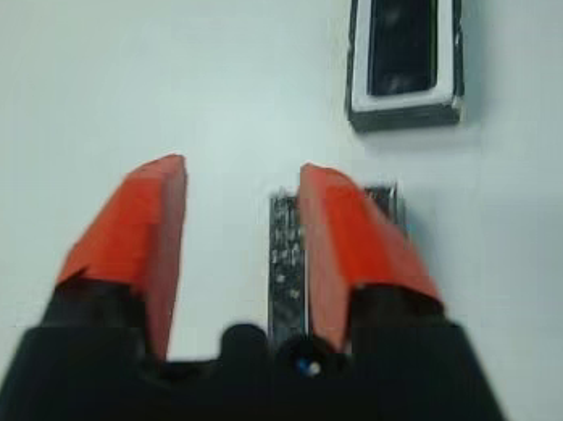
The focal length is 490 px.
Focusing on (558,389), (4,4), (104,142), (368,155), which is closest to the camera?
(558,389)

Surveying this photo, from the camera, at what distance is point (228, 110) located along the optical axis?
0.945ft

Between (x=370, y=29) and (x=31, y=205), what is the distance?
0.265m

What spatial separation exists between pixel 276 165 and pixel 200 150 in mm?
53

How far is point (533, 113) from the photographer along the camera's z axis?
0.714ft

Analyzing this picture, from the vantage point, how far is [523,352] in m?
0.191

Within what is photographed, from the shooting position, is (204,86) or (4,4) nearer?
(204,86)

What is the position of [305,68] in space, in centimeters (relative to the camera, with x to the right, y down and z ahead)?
(1.3, -7.9, 27.4)

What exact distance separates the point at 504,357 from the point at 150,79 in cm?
26.4

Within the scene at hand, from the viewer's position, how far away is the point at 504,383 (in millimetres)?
190

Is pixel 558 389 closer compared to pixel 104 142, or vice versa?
pixel 558 389

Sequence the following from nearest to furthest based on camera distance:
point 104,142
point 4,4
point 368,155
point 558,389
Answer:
point 558,389 < point 368,155 < point 104,142 < point 4,4

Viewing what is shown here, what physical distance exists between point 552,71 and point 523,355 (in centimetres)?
12.1

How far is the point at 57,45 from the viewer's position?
39.4 centimetres

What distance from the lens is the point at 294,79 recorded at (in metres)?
0.275

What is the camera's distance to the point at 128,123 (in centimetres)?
32.3

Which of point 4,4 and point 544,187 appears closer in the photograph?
point 544,187

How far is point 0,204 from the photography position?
0.363m

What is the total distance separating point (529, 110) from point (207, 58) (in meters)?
0.187

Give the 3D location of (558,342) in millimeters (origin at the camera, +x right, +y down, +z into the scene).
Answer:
(102, 49, 187)

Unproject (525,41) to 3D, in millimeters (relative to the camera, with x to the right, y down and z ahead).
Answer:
(110, -77, 230)

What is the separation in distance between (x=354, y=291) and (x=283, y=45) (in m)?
0.236

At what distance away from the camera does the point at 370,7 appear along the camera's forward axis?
0.241 metres
